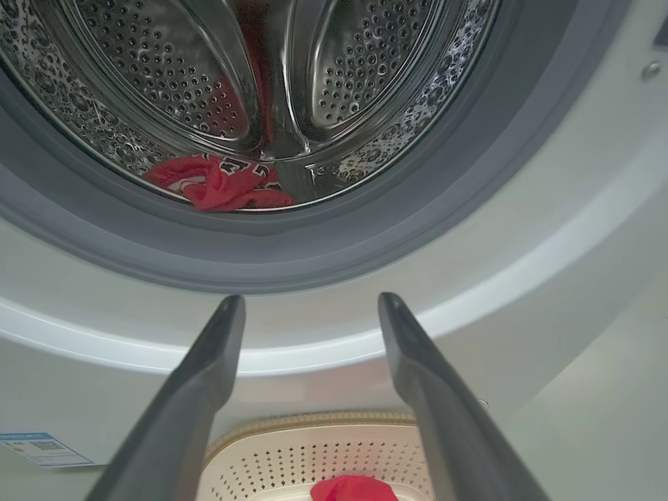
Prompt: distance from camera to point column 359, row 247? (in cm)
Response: 21.8 cm, roughly.

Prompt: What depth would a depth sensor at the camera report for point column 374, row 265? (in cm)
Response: It's about 23.1 cm away.

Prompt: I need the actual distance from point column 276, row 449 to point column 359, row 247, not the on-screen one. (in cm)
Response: Just about 26.4 cm.

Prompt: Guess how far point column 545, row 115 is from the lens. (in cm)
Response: It's about 17.3 cm away.

